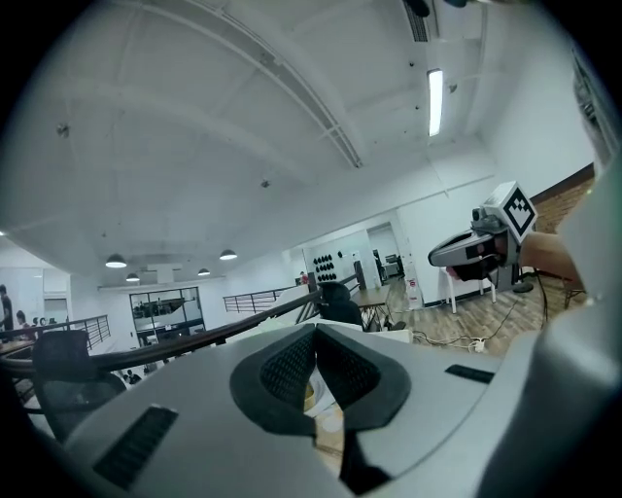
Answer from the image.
**How do pixel (424, 133) and pixel (328, 310) compare, which is closer to the camera? Tell me briefly.**
Pixel (328, 310) is the nearer one.

**Depth ordering question: pixel (323, 149) in front of pixel (359, 134) relative to the camera?**
Nope

**How far does the camera sit from pixel (361, 152)? Tell me briefly.**
It's about 9.2 ft away.

**If I'm looking through this camera, how far away is pixel (398, 155)? Tell me briefly.**
9.3 ft.

**What's the z-distance of pixel (365, 156) from the camera? Tell me briefly.**
9.7 ft or so.

